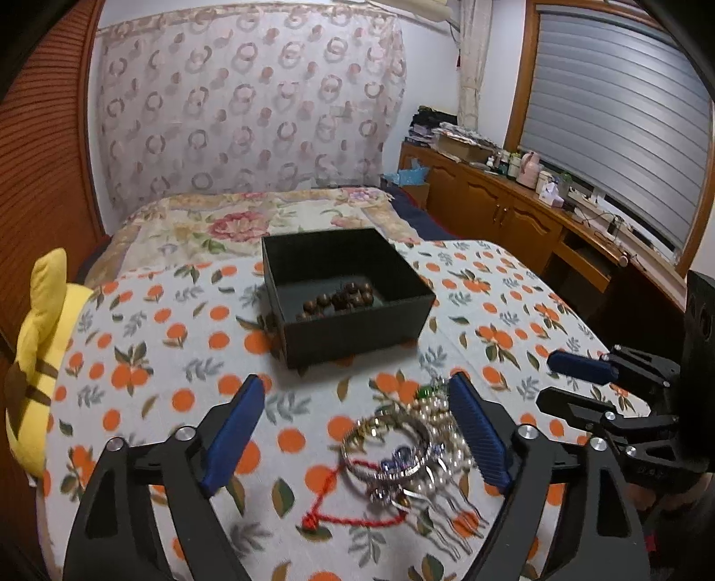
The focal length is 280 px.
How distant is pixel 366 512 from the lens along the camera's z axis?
139 millimetres

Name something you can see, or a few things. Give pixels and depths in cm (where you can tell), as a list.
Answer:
- red cord [340, 501]
- hair comb [443, 523]: 13.4 cm
- floral bedspread [250, 219]: 104.1 cm
- silver bangle [387, 447]
- wooden cabinet [527, 210]: 120.3 cm
- brown bead bracelet [340, 301]

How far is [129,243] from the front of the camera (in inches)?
28.47

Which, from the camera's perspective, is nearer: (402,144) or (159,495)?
(159,495)

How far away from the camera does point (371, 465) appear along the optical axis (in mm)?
165

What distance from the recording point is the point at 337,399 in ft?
0.668

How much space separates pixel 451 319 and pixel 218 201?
49.00 inches

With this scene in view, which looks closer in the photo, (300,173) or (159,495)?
(159,495)

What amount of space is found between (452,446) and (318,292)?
20.3 cm

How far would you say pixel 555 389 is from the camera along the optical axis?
124 millimetres

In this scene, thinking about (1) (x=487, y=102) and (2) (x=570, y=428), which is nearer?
(2) (x=570, y=428)

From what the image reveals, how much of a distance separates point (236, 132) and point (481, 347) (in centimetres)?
199.7

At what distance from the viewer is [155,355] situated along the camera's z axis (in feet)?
0.653

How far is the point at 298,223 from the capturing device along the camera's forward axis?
3.470 ft

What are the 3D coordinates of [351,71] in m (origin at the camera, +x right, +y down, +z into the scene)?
(-0.047, -1.693, 1.470)

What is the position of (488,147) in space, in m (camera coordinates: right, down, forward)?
(0.879, -1.054, 1.480)

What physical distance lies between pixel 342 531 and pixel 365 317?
15.3cm

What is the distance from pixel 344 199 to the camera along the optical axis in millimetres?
1303
